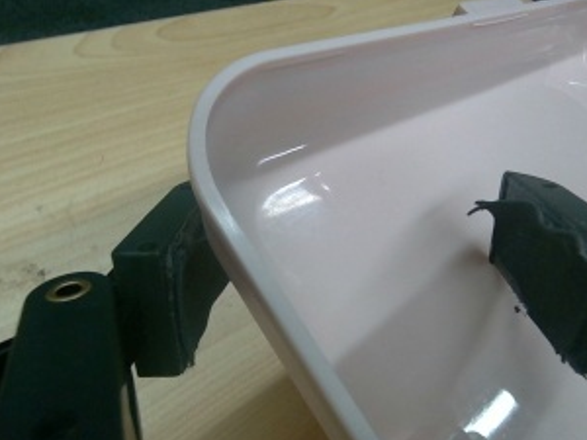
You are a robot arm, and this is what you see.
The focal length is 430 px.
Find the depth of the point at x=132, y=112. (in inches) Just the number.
9.0

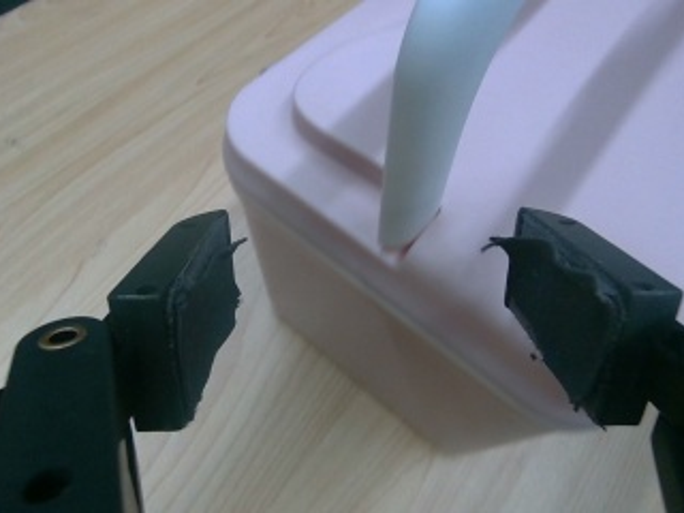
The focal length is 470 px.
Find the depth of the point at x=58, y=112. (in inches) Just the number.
13.4

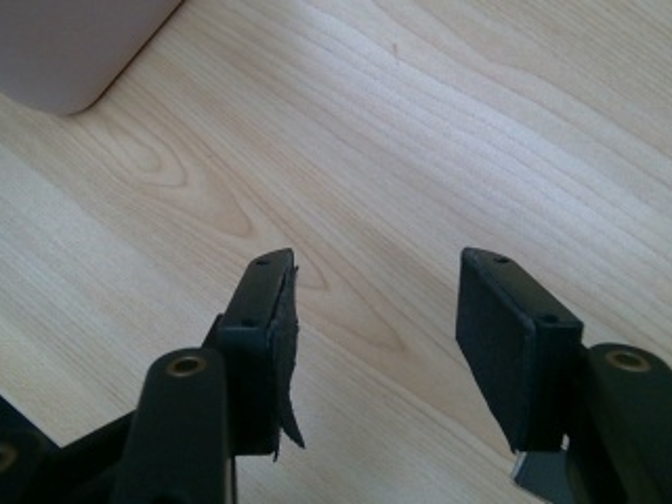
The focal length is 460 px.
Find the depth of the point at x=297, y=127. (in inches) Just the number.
7.9

